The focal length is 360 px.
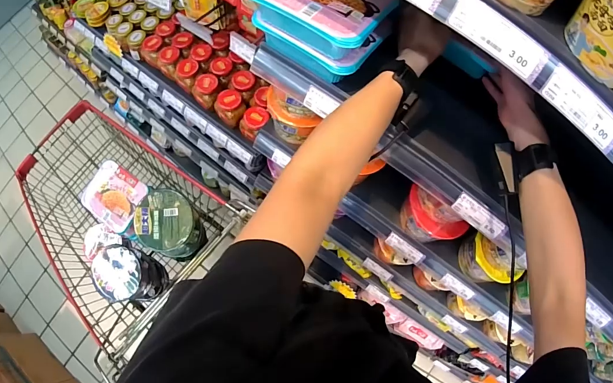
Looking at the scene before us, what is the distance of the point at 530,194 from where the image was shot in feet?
1.324

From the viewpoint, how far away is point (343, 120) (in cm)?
39.0

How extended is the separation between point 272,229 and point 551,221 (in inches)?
13.14

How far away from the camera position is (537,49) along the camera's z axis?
26.1 cm

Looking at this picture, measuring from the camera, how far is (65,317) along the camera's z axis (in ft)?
4.476

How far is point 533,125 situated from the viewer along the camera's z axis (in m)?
0.420

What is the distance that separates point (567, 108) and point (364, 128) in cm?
22.2

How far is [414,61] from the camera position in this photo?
0.448 meters

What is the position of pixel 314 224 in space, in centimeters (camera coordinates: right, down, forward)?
(0.7, 3.1, 33.6)

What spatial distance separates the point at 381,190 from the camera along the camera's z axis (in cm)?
80.7

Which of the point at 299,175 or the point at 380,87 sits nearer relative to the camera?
the point at 299,175

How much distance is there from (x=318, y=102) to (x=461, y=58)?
0.268 m

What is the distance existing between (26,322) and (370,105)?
194.6 centimetres

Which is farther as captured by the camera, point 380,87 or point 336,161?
point 380,87

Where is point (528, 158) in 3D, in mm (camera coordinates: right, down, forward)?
(297, -41, 414)

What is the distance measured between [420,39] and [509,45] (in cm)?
21.9

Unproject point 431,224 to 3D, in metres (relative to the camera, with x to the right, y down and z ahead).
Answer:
(0.254, 0.068, 0.698)

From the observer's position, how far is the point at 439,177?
521 mm

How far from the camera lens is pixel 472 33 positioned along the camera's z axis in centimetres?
28.2

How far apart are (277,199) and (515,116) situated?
357 mm
